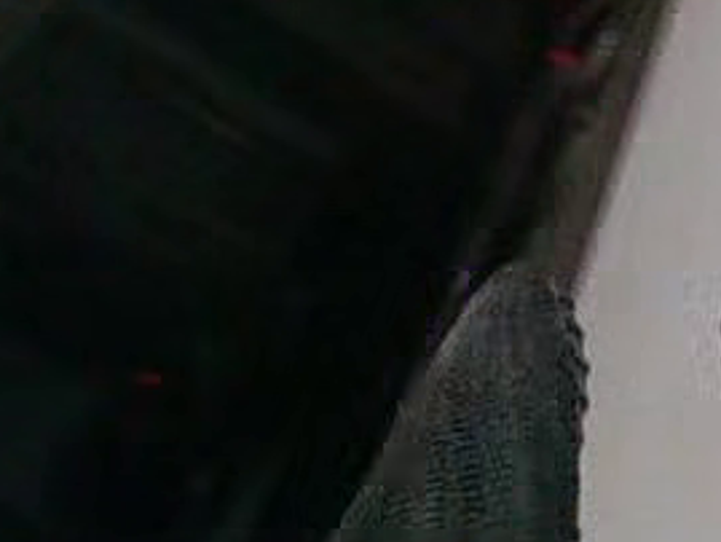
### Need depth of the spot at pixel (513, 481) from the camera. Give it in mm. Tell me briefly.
Somewhere near 67 mm.

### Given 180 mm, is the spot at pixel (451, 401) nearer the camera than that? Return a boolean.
true

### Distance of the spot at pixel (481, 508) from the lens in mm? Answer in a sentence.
The depth is 66 mm.

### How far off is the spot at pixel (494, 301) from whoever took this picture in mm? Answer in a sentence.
It's roughly 88 mm from the lens.

